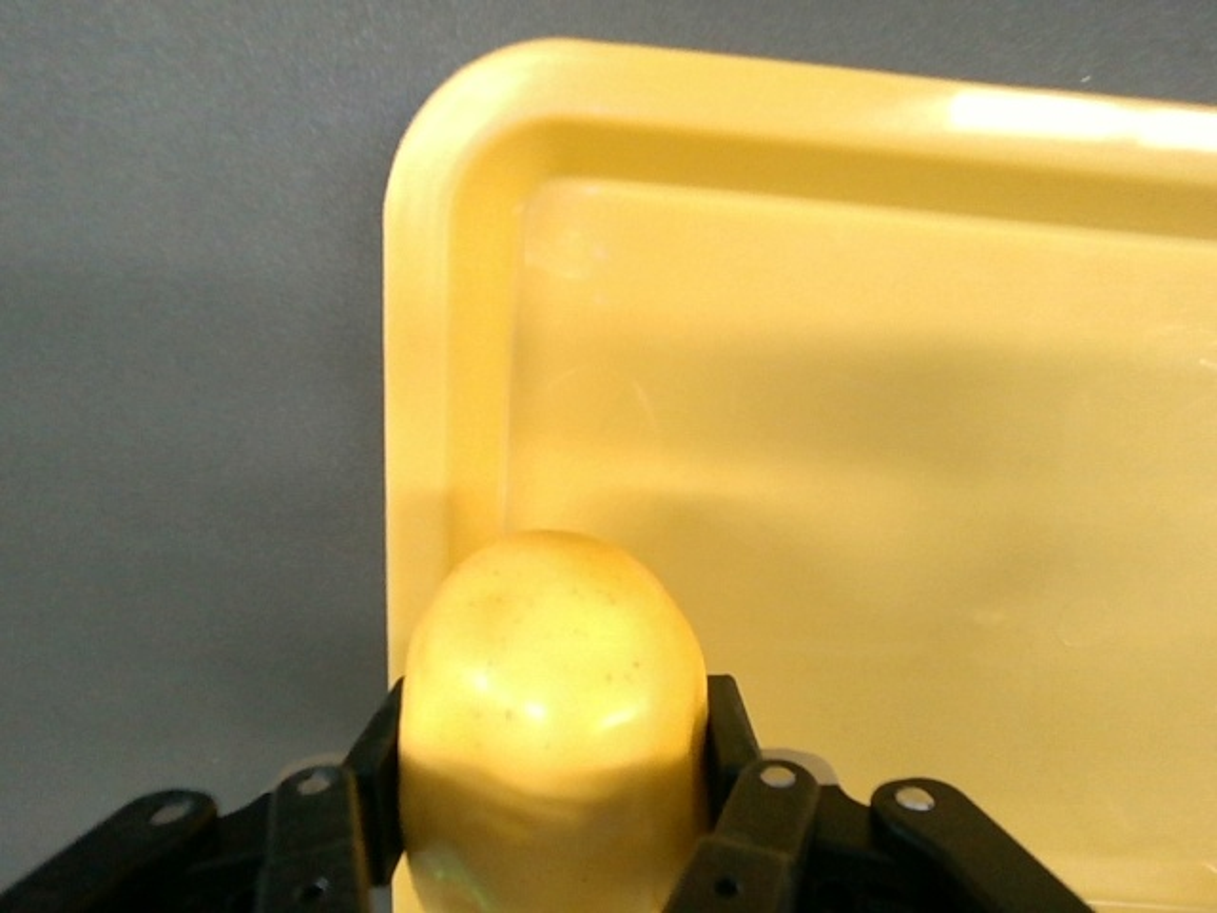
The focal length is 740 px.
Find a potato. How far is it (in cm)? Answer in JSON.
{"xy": [556, 699], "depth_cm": 11.4}
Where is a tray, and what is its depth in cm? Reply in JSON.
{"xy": [850, 343], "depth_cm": 19.0}
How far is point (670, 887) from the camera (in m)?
0.12
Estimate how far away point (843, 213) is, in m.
0.18
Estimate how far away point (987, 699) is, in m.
0.22
